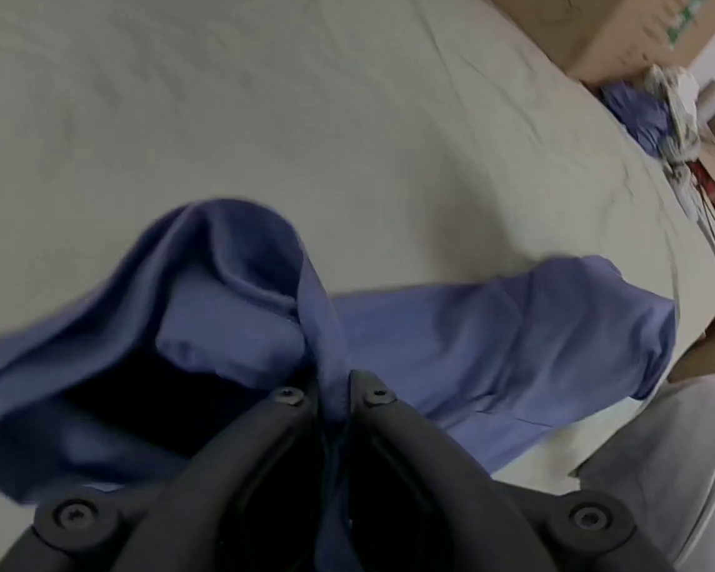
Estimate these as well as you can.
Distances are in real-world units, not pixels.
Q1. need distance pixel <132, 63> to pixel <227, 87>
A1. Approximately 126 millimeters.

Q2. need distance pixel <588, 26> to pixel <644, 170>
A2. Approximately 342 millimeters.

Q3. need distance pixel <234, 452> to pixel <125, 175>
A3. Approximately 271 millimeters.

Q4. What's the depth to pixel <588, 26>?
A4. Approximately 527 millimeters.

Q5. Which one is farther, camera-wise: pixel <132, 63> or pixel <234, 452>?
A5. Pixel <132, 63>.

Q6. Camera distance of pixel <152, 90>?
A6. Approximately 282 millimeters.

